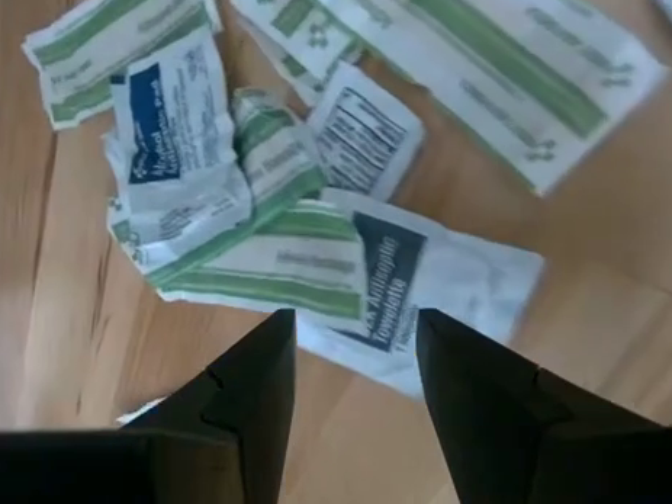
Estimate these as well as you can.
1. Suppose a camera move to centre the green-and-white strip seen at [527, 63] is too large. Which side of centre will the green-and-white strip end up on, right or left?
Left
2. To push the green-and-white strip away from the white packet seen at [369, 129], should I put my hand on the right or left side of the green-and-white strip, as seen from the camera?
Left
